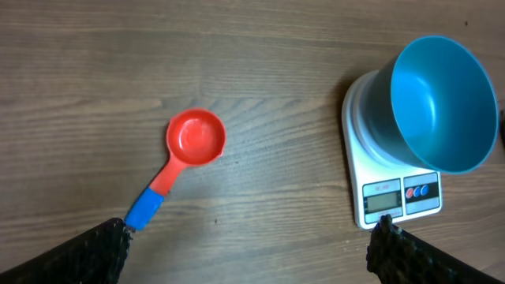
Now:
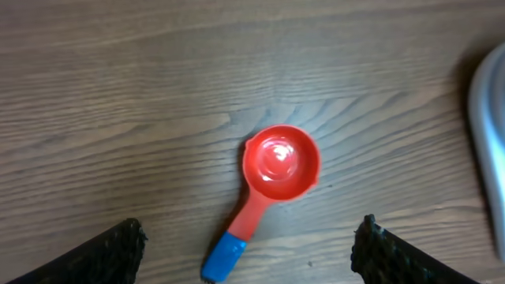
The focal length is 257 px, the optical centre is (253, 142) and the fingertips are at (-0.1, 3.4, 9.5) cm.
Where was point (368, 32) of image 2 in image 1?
[277, 53]
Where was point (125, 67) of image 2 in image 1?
[78, 52]
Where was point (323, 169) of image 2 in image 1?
[232, 149]
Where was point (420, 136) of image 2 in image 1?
[308, 132]
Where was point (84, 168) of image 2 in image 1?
[29, 129]
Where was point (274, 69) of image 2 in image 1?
[202, 70]
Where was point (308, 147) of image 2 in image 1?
[218, 128]
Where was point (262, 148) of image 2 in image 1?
[182, 124]
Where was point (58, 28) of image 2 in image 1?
[20, 12]
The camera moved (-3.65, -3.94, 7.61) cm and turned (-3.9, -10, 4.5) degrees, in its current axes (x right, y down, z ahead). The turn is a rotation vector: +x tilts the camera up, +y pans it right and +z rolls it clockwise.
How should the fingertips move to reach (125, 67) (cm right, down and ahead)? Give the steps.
In image 1: (78, 52)
Lens distortion: small
Corrected for the turn = (78, 52) rotated by (3.9, 10, -4.5) degrees = (128, 53)
Disparity in y = 53 - 67 = -14 px
Pixels from centre = 53 - 142 = -89 px
Depth = (focal length * move down - pixels from centre * move ahead) / disparity = (257 * (-3.94) - (-89) * 7.61) / (-14) = (-1012.58 - (-677.29)) / (-14) = -335.29 / (-14) = 23.9 cm
Right of the camera = (x - centre x) * depth / focal length = (125 - 253) * 23.9 / 257 = -11.9 cm
Down from the camera = (y - centre y) * depth / focal length = (67 - 142) * 23.9 / 257 = -7.0 cm
From the fingertips = (right, down, depth) - fingertips = (-11.9, -7.0, 23.9) - (-0.1, 3.4, 9.5) = (-11.8, -10.4, 14.4) cm
Would the fingertips close on that exact spot? no
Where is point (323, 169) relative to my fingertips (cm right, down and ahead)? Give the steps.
In image 1: (232, 149)
Lens distortion: small
Corrected for the turn = (232, 149) rotated by (3.9, 10, -4.5) degrees = (277, 131)
Disparity in x = 277 - 323 = -46 px
Pixels from centre = 277 - 253 = 24 px
Depth = (focal length * move right - pixels from centre * move ahead) / disparity = (257 * (-3.65) - 24 * 7.61) / (-46) = (-938.05 - 182.64) / (-46) = -1120.69 / (-46) = 24.4 cm
Right of the camera = (x - centre x) * depth / focal length = (323 - 253) * 24.4 / 257 = 6.6 cm
Down from the camera = (y - centre y) * depth / focal length = (169 - 142) * 24.4 / 257 = 2.6 cm
From the fingertips = (right, down, depth) - fingertips = (6.6, 2.6, 24.4) - (-0.1, 3.4, 9.5) = (6.7, -0.8, 14.9) cm
Would the fingertips close on that exact spot? no
